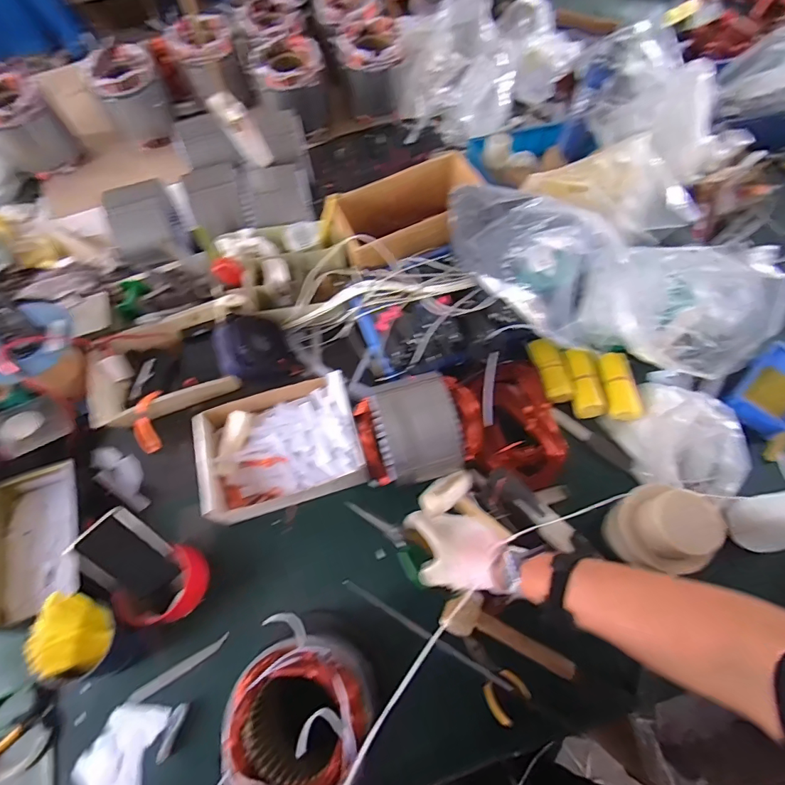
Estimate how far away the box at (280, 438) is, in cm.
70.3
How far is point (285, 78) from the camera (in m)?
0.955
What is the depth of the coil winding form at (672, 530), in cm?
56.8
